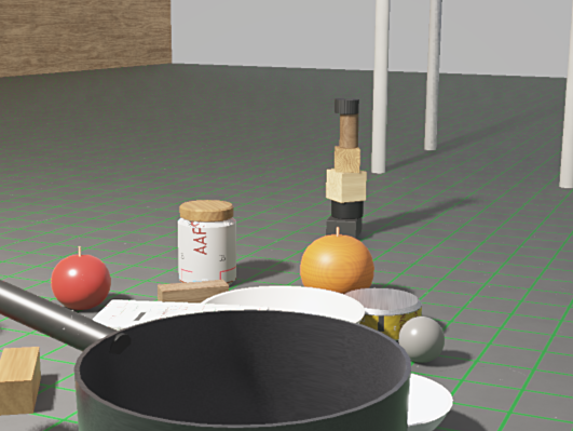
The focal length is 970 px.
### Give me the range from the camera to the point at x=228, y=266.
114.3 centimeters

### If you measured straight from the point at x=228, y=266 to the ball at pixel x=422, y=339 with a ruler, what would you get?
32.8 centimeters

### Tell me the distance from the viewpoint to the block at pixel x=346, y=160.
138.0 centimeters

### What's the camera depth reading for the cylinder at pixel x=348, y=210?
138.8 centimeters

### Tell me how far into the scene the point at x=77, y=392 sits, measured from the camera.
55.1 centimeters

